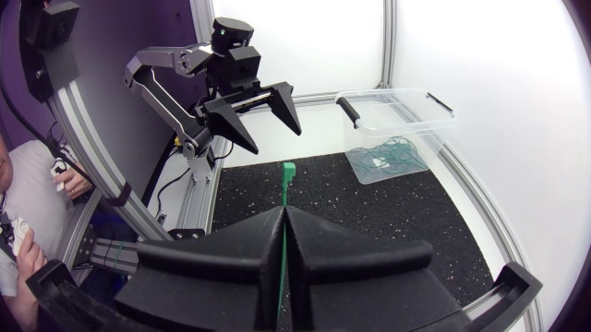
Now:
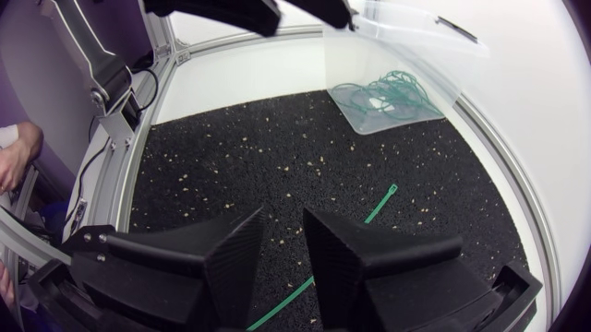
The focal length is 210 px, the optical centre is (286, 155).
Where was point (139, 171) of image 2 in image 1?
[217, 197]
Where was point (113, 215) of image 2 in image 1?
[200, 223]
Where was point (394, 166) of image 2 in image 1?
[382, 204]
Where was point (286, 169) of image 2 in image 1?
[315, 203]
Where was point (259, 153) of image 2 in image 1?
[299, 193]
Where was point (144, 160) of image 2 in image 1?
[220, 191]
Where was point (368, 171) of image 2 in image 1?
[364, 206]
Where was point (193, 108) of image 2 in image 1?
[253, 159]
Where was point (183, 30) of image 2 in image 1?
hidden
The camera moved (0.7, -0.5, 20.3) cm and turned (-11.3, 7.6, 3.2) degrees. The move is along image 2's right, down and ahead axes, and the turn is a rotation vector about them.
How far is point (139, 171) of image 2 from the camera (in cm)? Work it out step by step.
Match in image 1: (217, 197)
Lens distortion: too large to triangulate
Depth by eye ≈ 28.5 cm
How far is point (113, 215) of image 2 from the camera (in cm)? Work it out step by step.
Match in image 1: (200, 223)
Lens distortion: too large to triangulate
Depth by eye ≈ 20.9 cm
